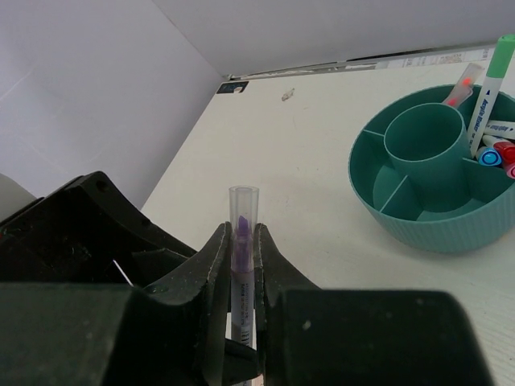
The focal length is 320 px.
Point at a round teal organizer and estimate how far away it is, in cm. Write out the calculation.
Location: (438, 201)
Edge pixels: (401, 98), (459, 252)
Span in the image = sqrt((459 - 401)^2 + (252 - 98)^2) = 165 px
Real span: about 16.3 cm
Distance from the camera = focal length * real span / span in the image = 320 * 16.3 / 165 = 31.6 cm
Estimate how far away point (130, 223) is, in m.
0.171
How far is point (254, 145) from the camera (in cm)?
60.4
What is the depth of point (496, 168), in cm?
23.8
